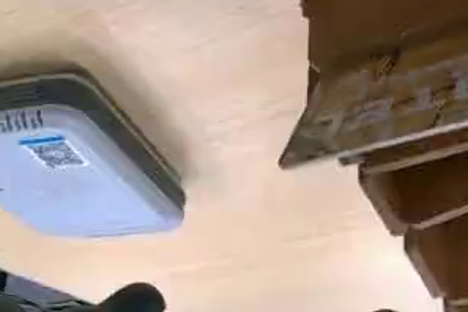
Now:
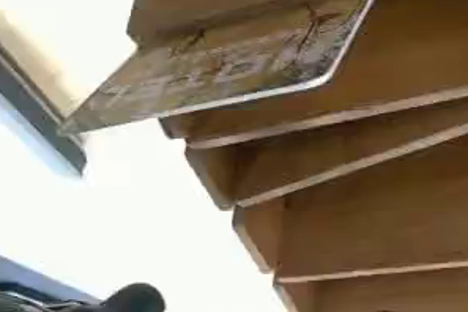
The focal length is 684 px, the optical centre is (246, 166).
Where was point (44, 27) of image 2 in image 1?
[151, 68]
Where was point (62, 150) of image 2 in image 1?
[166, 191]
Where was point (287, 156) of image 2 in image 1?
[466, 174]
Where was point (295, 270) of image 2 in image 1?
out of view
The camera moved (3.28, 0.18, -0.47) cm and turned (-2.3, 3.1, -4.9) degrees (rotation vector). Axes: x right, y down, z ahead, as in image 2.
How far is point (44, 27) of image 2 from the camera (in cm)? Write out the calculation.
Match in image 1: (151, 68)
Lens distortion: small
Without the rotation = (151, 68) rotated by (2.3, -3.1, 4.9) degrees = (122, 29)
Parallax in x = 122 - 44 = 78 px
Pixels from centre = 122 - 246 = -124 px
Depth = (focal length * move right - pixels from centre * move ahead) / parallax = (684 * 3.28 - (-124) * (-0.47)) / 78 = (2243.52 - 58.28) / 78 = 2185.24 / 78 = 28.0 cm
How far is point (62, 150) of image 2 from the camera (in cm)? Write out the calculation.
Match in image 1: (166, 191)
Lens distortion: small
Without the rotation = (166, 191) rotated by (2.3, -3.1, 4.9) degrees = (128, 155)
Parallax in x = 128 - 62 = 66 px
Pixels from centre = 128 - 246 = -118 px
Depth = (focal length * move right - pixels from centre * move ahead) / parallax = (684 * 3.28 - (-118) * (-0.47)) / 66 = (2243.52 - 55.46) / 66 = 2188.06 / 66 = 33.2 cm
